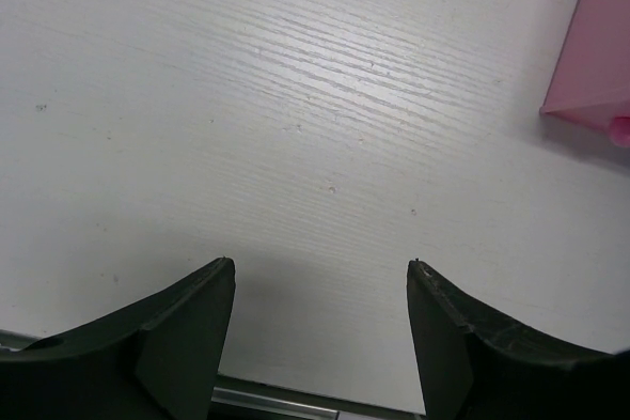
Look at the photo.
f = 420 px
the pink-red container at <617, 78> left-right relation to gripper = Right.
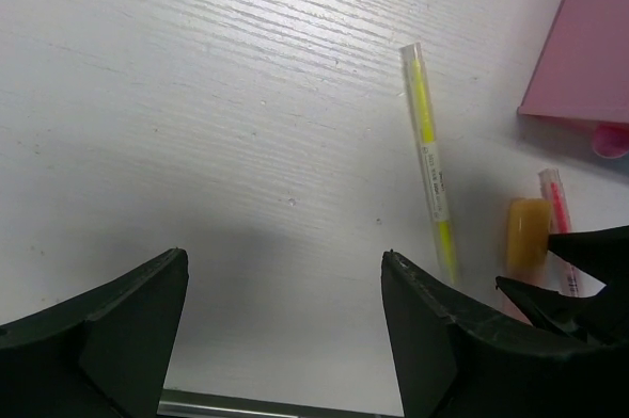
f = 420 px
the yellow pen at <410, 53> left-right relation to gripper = Right.
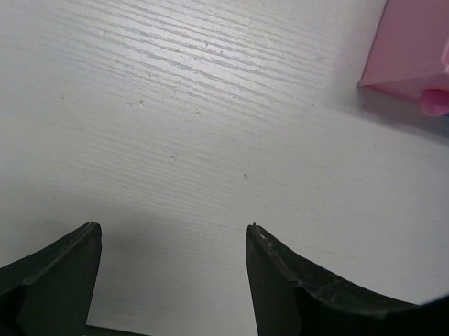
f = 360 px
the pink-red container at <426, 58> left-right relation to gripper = Right.
